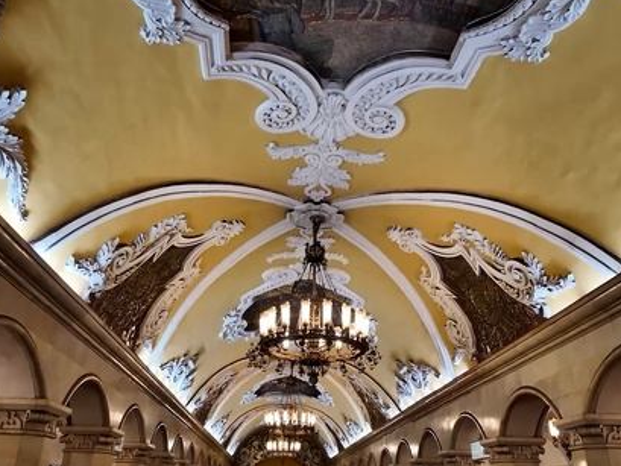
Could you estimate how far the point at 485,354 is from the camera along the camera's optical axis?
8.43m

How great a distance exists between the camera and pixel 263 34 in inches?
180

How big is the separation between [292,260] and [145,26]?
5445 millimetres

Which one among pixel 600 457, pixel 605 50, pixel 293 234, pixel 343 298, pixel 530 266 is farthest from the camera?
pixel 343 298

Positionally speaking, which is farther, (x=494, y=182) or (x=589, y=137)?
(x=494, y=182)

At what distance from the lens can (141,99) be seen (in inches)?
190

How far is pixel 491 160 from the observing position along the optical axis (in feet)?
18.3

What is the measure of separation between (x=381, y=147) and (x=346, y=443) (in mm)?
18739

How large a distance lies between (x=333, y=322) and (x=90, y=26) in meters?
3.93

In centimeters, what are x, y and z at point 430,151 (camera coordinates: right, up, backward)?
(122, 83, -573)

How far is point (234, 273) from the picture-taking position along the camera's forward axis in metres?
9.20

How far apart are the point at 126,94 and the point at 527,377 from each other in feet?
18.7

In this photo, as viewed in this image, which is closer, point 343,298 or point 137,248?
point 137,248

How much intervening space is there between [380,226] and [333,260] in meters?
1.52

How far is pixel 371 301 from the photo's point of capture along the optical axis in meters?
10.1

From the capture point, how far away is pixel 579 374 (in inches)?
231

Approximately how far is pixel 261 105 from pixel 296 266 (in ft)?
14.9

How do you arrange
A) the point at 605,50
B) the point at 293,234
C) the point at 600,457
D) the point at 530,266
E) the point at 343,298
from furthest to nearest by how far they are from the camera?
the point at 343,298
the point at 293,234
the point at 530,266
the point at 600,457
the point at 605,50

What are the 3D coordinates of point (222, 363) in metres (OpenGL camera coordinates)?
(-2.08, -3.08, -13.26)

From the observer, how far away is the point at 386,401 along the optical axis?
14299mm

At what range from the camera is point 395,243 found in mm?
8013

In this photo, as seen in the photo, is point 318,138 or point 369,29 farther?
point 318,138

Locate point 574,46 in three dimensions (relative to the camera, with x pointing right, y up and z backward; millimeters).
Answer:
(1980, 1400, -4237)
